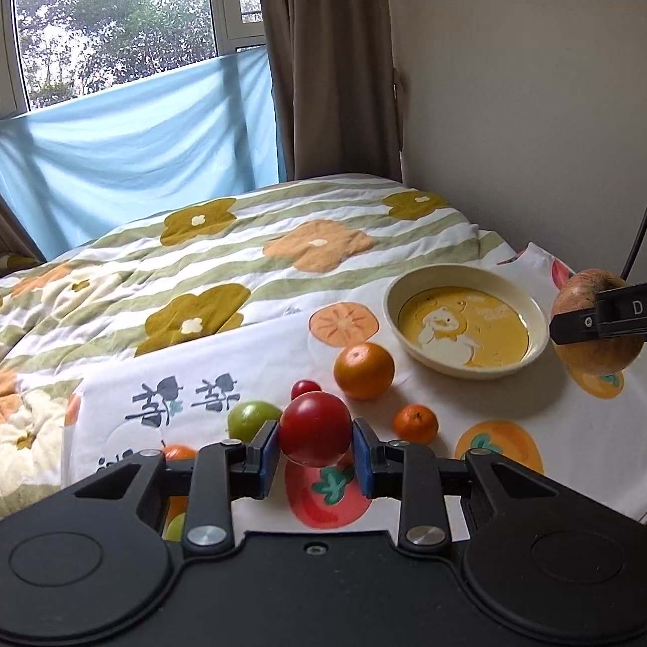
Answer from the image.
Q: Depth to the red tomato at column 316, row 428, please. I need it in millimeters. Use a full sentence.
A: The red tomato at column 316, row 428 appears at a camera distance of 137 mm.
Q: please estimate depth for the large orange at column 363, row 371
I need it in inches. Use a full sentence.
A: Looking through the camera, the large orange at column 363, row 371 is about 13.4 in away.
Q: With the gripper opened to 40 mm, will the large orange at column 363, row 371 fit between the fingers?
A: No
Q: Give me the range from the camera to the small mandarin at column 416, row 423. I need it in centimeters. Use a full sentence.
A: In this image, the depth of the small mandarin at column 416, row 423 is roughly 30.3 cm.
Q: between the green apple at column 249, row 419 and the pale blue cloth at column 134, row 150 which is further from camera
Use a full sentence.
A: Of the pair the green apple at column 249, row 419 and the pale blue cloth at column 134, row 150, the one farther out is the pale blue cloth.
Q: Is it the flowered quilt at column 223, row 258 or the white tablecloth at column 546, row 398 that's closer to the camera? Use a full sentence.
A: Between the flowered quilt at column 223, row 258 and the white tablecloth at column 546, row 398, the one closer to the camera is the white tablecloth.
